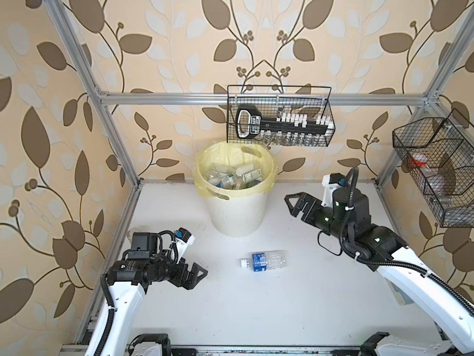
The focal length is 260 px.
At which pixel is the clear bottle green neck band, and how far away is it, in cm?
(255, 175), 95.7 cm
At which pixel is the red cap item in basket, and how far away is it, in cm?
(420, 160), 81.7 cm
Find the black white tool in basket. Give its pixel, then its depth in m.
(250, 123), 0.848 m
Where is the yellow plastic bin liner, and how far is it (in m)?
(234, 153), 0.994 m
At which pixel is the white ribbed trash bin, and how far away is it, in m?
(238, 216), 0.919 m
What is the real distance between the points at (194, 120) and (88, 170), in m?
0.43
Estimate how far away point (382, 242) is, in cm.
50.6
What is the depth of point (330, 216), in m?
0.61
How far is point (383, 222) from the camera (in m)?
1.08
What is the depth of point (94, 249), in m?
0.95
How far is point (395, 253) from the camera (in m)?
0.49
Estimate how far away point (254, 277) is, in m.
0.92
